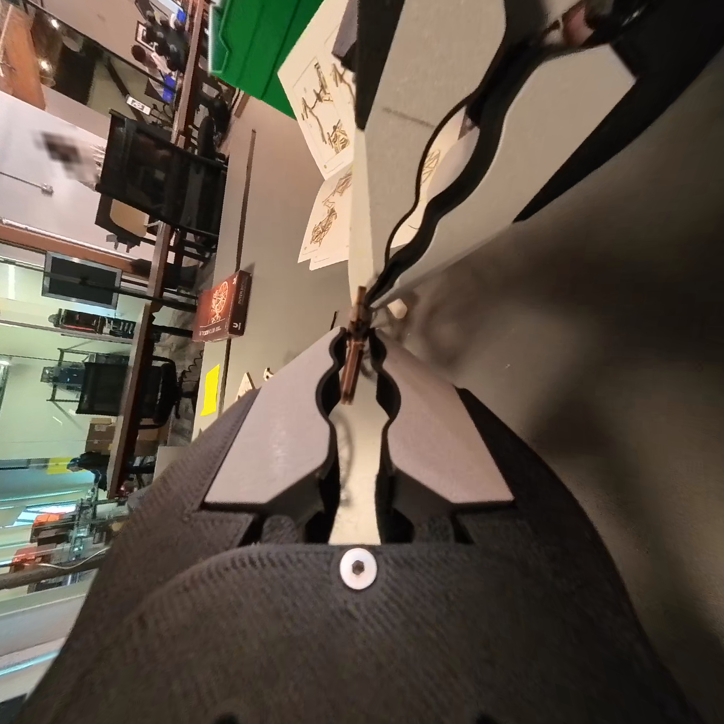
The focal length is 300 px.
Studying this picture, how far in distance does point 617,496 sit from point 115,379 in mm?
3366

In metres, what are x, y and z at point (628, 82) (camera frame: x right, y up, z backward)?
(0.069, 0.072, -0.079)

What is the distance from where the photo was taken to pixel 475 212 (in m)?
0.100

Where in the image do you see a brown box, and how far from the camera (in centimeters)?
[225,309], 44.6 centimeters

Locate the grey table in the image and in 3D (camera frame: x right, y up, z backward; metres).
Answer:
(587, 352), at (0.085, 0.003, -0.115)

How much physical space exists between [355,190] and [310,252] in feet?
0.599

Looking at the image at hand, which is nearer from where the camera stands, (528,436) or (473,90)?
(473,90)

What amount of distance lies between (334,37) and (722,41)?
22.6cm

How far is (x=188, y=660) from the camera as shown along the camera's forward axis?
41 millimetres

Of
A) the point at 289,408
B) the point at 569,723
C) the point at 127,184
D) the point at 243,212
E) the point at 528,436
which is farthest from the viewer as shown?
the point at 127,184

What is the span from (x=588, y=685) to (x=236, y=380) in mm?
439

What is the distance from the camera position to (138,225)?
2201mm

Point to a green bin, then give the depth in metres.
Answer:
(258, 43), 0.295 metres

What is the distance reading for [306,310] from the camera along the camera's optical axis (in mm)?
295

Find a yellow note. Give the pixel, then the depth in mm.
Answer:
(210, 388), 527 mm

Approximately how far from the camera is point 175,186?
1.789 m

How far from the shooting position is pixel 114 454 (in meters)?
1.954

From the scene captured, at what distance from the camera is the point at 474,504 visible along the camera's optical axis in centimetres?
6.4

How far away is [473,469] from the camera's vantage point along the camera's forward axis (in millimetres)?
71

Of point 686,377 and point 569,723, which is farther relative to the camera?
point 686,377

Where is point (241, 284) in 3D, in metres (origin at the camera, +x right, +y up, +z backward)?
(-0.170, 0.109, -0.426)
